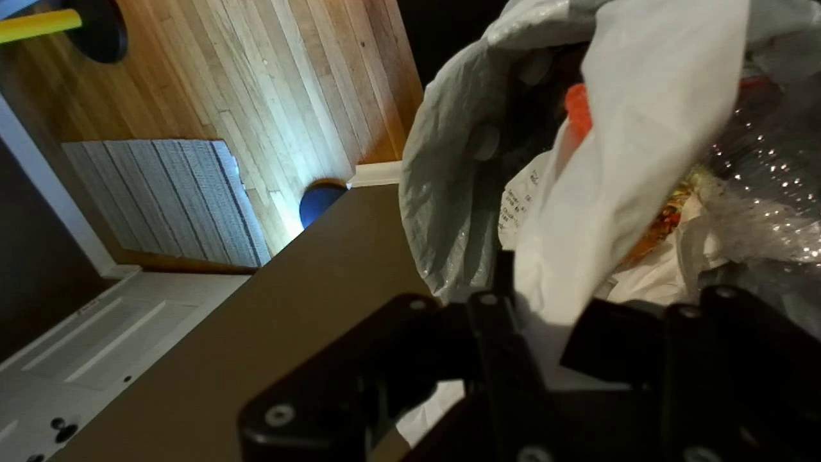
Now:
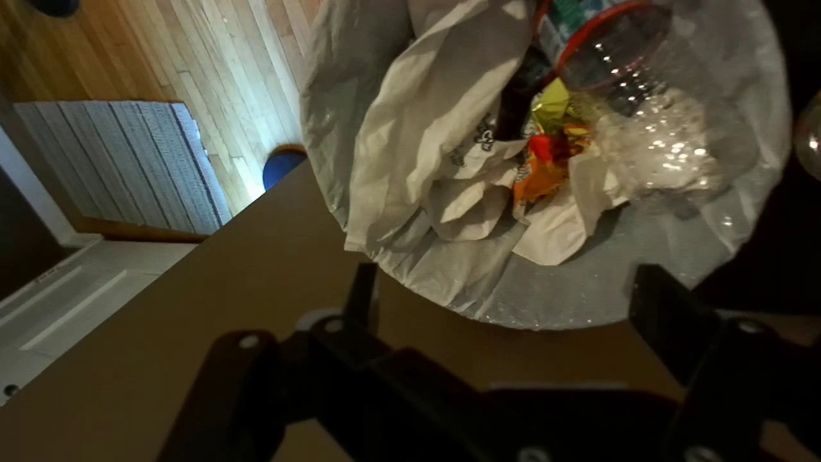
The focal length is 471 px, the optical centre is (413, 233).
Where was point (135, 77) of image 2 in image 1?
[177, 117]
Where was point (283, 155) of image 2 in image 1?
[319, 189]
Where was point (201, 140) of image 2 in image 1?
[239, 175]
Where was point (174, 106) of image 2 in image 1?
[215, 144]
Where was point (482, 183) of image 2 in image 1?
hidden
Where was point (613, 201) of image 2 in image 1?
[710, 263]
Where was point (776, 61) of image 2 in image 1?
out of view
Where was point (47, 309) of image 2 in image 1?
[90, 342]
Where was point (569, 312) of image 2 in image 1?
hidden
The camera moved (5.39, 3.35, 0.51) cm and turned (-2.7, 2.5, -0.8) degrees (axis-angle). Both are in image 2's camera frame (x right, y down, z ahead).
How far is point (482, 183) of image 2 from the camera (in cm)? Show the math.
Same point in image 1: hidden, so can't triangulate
Estimated depth: about 36.5 cm
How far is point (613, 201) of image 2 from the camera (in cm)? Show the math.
Same point in image 1: (710, 263)
Lens distortion: small
With the camera's turn undone = (710, 263) rotated by (2.7, -2.5, 0.8) degrees = (681, 244)
Shift in x = 681 - 613 = 68 px
Pixels from centre = 681 - 413 = 268 px
Depth = (focal length * move right - pixels from centre * move ahead) / shift = (471 * 5.39 - 268 * 0.51) / 68 = (2538.69 - 136.68) / 68 = 2402.01 / 68 = 35.3 cm
